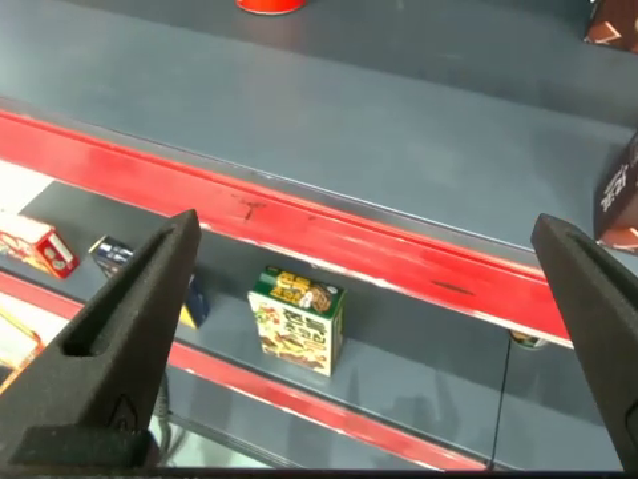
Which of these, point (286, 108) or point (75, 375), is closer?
point (75, 375)

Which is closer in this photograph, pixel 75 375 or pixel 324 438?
pixel 75 375

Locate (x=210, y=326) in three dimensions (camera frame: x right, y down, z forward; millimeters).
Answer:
(-165, 134, 679)

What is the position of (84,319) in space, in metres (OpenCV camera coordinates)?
(-0.044, 0.015, 0.084)

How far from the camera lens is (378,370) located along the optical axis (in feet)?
1.983

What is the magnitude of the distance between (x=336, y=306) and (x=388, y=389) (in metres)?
0.155

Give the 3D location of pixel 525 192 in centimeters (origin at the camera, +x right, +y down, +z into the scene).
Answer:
(13.9, -3.2, 28.5)

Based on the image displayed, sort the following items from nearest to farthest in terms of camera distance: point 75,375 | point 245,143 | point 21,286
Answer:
point 75,375 < point 245,143 < point 21,286

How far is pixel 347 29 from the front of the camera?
39.6 centimetres

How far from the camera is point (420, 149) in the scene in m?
0.306

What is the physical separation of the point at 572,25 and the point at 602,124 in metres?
0.140

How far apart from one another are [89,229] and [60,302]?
129 mm

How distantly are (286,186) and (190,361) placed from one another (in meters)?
0.467

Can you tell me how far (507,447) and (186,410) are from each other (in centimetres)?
65.5

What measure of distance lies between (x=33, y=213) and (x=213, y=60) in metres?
0.594

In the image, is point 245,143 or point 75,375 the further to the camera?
point 245,143

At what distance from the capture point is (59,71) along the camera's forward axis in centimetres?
35.6

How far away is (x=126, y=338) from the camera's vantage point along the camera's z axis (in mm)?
81

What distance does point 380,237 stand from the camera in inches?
10.67

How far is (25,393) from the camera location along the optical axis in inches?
2.76

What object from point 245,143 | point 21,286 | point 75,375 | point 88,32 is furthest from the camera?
point 21,286

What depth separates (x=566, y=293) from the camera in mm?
104

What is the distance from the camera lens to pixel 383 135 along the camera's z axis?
315 mm
